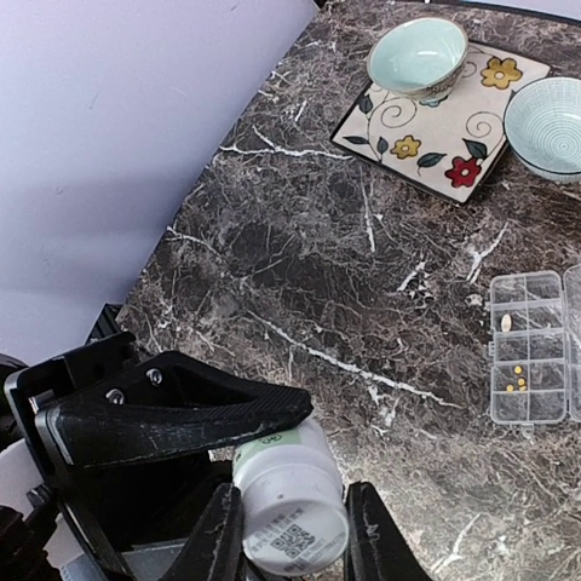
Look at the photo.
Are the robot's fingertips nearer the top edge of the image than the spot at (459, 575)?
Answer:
yep
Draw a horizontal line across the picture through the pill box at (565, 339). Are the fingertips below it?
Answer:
yep
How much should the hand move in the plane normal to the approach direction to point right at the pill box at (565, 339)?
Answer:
229 millimetres to the right, 78 millimetres down
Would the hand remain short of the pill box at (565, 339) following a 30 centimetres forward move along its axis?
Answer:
nope
